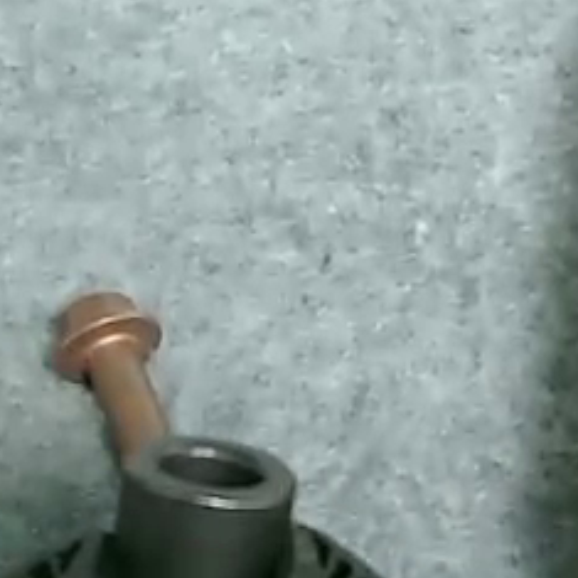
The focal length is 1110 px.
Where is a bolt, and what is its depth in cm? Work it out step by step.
Location: (106, 338)
Edge pixels: (90, 388), (161, 335)
Span in pixels = sqrt((161 - 90)^2 + (388 - 335)^2) = 89 px
Real span ≈ 1.7 cm
Distance = focal length * real span / span in pixels = 1110 * 1.7 / 89 = 21.2 cm
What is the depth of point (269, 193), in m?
0.229
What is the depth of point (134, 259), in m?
0.222
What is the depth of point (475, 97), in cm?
23.8
